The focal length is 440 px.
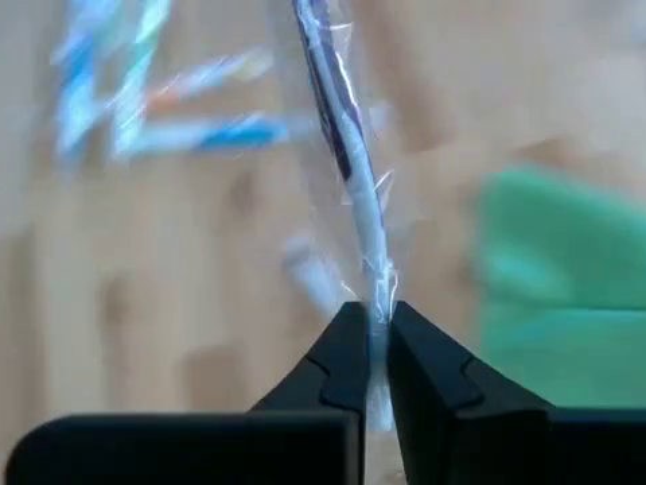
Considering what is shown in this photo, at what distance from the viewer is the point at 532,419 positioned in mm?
38

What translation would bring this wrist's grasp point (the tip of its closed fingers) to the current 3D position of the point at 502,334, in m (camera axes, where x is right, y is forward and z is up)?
(0.092, 0.145, -0.036)

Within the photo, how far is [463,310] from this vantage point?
0.868ft

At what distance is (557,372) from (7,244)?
36.6 cm

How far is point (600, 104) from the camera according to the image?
30.1 cm

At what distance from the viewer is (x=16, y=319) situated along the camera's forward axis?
0.289 metres

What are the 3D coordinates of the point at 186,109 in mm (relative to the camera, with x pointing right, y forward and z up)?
(-102, 329, 99)

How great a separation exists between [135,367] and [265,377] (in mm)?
82

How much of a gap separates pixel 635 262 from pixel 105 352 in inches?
12.83

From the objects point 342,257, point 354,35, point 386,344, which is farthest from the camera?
point 354,35

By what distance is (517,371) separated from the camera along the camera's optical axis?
0.809 ft

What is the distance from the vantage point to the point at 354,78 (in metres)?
0.326

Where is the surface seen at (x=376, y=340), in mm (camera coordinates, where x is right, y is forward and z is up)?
(11, 90, -20)

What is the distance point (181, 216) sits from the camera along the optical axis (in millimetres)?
302

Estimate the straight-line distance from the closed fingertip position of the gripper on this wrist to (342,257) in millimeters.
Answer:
173

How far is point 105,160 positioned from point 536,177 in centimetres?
30.3

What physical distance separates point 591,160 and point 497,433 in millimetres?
304

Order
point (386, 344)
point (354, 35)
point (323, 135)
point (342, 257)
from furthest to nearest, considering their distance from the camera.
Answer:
1. point (354, 35)
2. point (323, 135)
3. point (342, 257)
4. point (386, 344)

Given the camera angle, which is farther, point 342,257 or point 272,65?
point 272,65

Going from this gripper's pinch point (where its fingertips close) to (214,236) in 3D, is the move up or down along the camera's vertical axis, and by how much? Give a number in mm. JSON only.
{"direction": "up", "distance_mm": 23}

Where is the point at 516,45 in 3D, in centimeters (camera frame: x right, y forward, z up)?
(14.7, 32.3, 15.0)

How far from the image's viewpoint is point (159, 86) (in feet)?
1.098

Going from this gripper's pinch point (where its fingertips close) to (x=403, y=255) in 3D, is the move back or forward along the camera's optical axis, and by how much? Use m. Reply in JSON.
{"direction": "forward", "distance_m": 0.170}

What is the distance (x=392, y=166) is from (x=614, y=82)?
0.175m

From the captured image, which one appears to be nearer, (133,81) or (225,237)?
(225,237)

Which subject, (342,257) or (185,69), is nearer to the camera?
(342,257)

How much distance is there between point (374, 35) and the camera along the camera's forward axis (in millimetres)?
336
